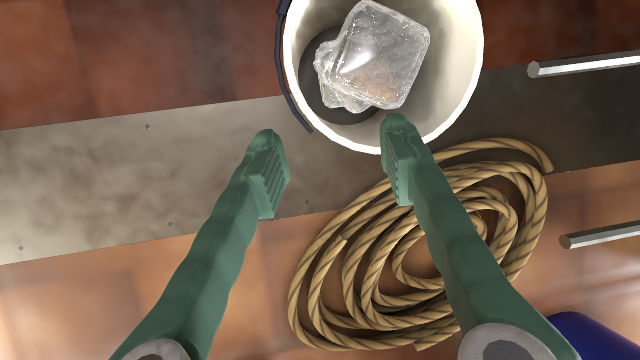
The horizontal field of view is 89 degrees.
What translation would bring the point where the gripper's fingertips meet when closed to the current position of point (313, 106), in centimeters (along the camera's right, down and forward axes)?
(-2.1, -14.2, 52.6)

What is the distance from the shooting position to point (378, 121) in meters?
0.661

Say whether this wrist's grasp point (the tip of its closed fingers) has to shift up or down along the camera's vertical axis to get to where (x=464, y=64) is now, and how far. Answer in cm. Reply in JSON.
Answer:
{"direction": "up", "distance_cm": 15.4}

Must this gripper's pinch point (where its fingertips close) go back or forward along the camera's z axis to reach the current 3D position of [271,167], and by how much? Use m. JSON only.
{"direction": "back", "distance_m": 0.019}

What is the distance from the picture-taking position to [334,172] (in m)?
0.737

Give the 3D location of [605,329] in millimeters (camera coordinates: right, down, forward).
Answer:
(708, 371, 814)

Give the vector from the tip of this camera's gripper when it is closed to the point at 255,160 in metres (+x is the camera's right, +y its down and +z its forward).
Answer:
(-0.037, 0.006, -0.022)

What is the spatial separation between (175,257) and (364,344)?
482 mm

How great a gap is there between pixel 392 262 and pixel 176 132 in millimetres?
562

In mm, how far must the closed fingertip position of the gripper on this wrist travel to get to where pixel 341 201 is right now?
580

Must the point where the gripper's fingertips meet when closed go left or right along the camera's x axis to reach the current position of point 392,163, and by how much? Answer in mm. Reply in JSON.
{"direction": "right", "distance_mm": 25}

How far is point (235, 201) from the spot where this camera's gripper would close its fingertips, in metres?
0.066

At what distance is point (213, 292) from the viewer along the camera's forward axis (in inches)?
4.07

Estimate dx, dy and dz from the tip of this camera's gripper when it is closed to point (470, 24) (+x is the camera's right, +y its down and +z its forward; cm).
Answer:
(20.2, -20.1, 28.1)

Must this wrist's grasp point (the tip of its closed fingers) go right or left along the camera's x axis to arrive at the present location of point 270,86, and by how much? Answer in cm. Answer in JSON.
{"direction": "left", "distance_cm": 11.0}

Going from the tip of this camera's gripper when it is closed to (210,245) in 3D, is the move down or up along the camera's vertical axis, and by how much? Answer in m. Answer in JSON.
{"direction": "down", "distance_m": 0.038}

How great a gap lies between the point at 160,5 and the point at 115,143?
285mm

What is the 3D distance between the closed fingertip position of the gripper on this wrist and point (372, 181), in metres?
0.587

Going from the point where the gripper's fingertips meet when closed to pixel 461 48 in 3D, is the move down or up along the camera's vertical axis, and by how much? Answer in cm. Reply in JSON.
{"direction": "up", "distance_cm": 17.9}

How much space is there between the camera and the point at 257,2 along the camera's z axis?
2.147 ft
